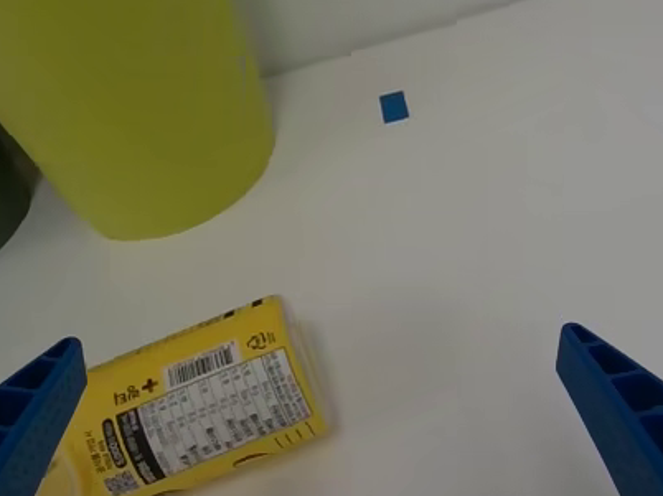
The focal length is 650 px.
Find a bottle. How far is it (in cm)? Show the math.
Location: (177, 427)
Opposite edges: (122, 356), (176, 491)
Span in the image = √((176 − 122)² + (491 − 356)²) = 145 px
Actual span ≈ 6.0 cm
Distance from the camera = focal length × actual span / span in the image = 650 × 6.0 / 145 = 26.9 cm
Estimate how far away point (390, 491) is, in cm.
26.5
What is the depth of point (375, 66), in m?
0.54
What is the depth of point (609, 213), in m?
0.35
